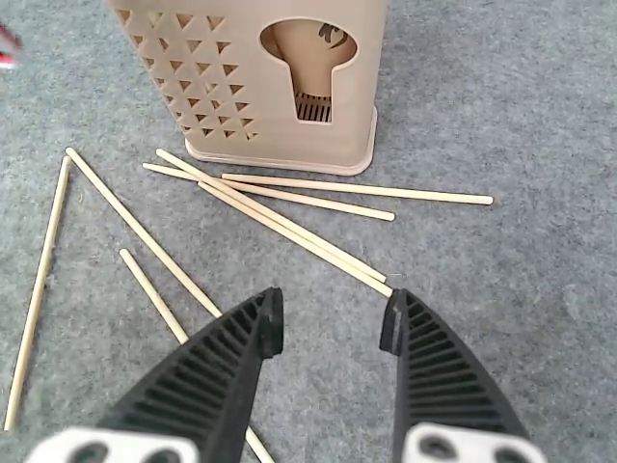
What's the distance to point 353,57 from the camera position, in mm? 224 mm
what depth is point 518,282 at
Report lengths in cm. 28.4 cm
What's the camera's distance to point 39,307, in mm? 290 mm
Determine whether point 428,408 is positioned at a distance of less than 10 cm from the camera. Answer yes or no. Yes
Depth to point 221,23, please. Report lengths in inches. 8.4 in
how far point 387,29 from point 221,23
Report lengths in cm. 21.6 cm
